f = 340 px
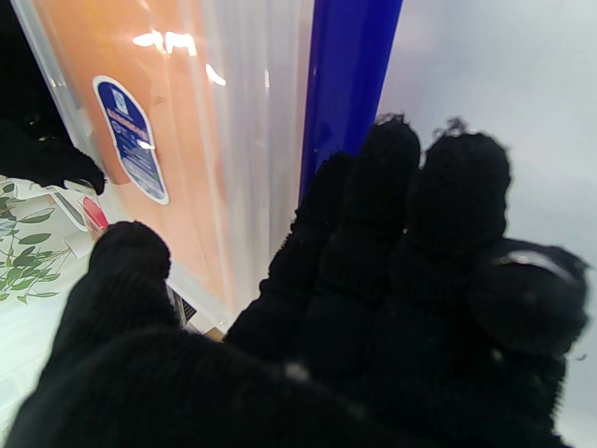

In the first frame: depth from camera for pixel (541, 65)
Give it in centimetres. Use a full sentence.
The image puts pixel (541, 65) at a depth of 10.0 cm.
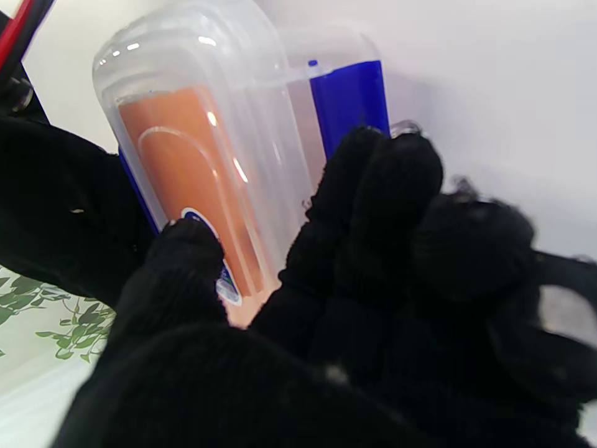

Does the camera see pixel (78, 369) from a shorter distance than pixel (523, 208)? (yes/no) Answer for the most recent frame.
No.
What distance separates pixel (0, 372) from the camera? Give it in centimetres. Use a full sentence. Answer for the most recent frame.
The estimated depth of pixel (0, 372) from the camera is 68.5 cm.
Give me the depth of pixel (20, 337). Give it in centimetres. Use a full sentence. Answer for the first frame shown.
The distance from the camera to pixel (20, 337) comes out to 60.5 cm.
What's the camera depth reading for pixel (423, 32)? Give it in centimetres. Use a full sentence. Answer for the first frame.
Seen from the camera, pixel (423, 32) lies at a depth of 11.7 cm.
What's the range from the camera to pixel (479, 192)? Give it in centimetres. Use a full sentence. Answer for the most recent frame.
Along the camera's viewing axis, pixel (479, 192) is 13.2 cm out.
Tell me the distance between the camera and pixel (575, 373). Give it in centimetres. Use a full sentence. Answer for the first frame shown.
By my estimate, pixel (575, 373) is 14.0 cm from the camera.
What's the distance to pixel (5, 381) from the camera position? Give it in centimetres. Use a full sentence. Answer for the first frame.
From where the picture was taken, pixel (5, 381) is about 54.4 cm away.
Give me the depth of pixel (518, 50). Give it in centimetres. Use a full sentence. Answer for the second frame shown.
From where the picture was taken, pixel (518, 50) is about 10.3 cm away.
